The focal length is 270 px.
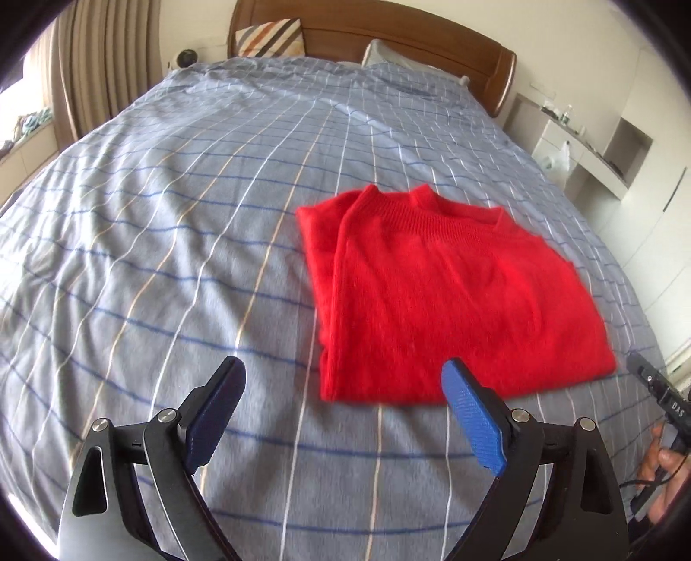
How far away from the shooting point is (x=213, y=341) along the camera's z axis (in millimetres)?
160

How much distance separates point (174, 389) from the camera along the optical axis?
0.440ft

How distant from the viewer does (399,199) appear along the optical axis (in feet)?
0.99

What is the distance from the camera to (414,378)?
153 mm

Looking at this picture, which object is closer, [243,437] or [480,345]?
[243,437]

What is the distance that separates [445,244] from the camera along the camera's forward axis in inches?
9.67

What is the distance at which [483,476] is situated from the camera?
0.13 meters

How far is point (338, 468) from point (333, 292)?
4.41 inches

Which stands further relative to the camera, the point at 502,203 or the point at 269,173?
the point at 502,203

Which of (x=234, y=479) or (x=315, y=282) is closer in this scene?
(x=234, y=479)

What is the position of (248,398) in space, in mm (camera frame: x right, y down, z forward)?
(-55, 66, 140)

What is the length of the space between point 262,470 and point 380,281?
0.15m

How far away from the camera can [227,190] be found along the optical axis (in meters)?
0.26

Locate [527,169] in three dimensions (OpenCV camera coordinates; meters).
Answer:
(0.573, -0.360, 0.620)

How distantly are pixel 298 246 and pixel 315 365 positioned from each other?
109 millimetres

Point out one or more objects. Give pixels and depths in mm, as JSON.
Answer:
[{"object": "bed", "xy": [173, 216], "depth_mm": 221}, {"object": "red sweater", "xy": [454, 294], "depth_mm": 196}]

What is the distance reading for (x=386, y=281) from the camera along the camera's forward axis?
192mm

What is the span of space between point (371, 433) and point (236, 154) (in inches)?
14.03
